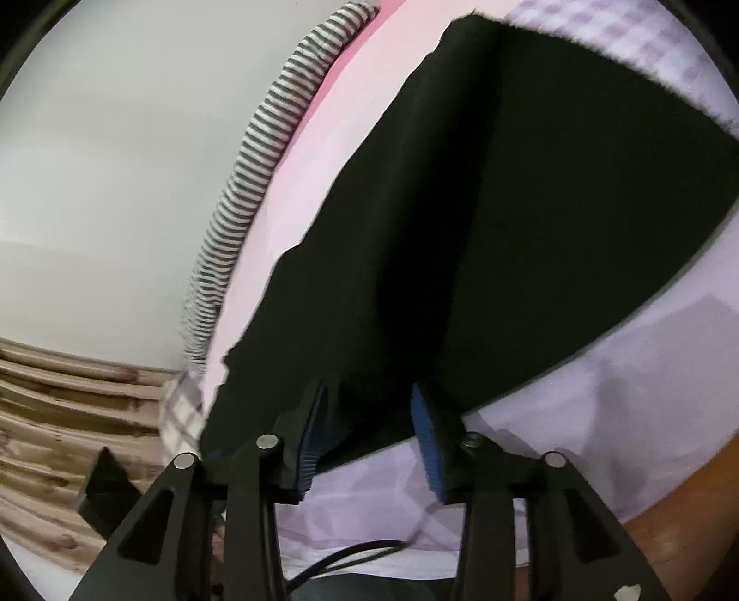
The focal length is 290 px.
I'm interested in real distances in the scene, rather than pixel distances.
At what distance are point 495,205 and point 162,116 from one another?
683mm

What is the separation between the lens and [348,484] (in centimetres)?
16.7

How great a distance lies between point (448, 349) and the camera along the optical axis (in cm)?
12.3

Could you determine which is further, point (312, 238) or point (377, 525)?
point (312, 238)

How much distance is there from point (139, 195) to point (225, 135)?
0.904 ft

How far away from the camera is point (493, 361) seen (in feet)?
0.349

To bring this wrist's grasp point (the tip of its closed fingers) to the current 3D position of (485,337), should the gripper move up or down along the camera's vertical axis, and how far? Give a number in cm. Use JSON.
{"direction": "up", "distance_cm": 2.6}

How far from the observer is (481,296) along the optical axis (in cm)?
11.4

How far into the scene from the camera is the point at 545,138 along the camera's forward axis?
9.2cm

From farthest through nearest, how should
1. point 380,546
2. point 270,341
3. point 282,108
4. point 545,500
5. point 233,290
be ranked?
point 233,290, point 282,108, point 270,341, point 380,546, point 545,500

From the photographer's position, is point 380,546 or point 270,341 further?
point 270,341

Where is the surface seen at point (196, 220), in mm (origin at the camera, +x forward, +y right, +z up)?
(626, -452, 246)

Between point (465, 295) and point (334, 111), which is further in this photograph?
point (334, 111)

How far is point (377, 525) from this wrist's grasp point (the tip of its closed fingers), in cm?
9.6

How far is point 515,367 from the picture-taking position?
9.9 cm

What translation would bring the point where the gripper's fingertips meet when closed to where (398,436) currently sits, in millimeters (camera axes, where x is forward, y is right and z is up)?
(11, 15, -28)

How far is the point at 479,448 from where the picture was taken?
7.1 cm

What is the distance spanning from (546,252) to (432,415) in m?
0.076

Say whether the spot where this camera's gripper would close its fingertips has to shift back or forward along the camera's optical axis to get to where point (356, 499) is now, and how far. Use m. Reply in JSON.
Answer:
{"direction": "forward", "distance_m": 0.031}

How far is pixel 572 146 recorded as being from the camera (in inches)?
3.25

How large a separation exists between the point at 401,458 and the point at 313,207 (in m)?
0.246

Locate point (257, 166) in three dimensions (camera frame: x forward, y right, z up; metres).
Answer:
(0.440, -0.201, 0.267)

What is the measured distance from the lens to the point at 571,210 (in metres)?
0.085

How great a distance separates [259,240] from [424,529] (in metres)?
0.453

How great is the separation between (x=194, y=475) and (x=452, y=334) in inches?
4.43

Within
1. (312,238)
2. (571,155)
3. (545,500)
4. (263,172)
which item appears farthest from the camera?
(263,172)

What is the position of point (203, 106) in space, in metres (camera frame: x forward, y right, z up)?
(0.408, -0.348, 0.438)
